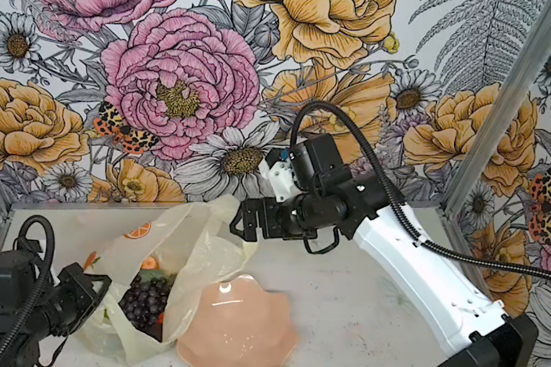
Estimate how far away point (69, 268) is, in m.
0.67
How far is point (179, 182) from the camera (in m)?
1.24
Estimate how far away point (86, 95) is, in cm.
104.4
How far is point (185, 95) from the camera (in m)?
1.05
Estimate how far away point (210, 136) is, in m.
1.13
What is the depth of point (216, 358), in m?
0.95
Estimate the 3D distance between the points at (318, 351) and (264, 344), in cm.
11.2
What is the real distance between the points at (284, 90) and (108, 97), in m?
0.39
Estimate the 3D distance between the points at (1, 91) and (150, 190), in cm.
41.8
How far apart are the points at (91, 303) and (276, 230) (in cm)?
29.6
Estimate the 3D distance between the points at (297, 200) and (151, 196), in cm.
64.2
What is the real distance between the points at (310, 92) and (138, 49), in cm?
38.4
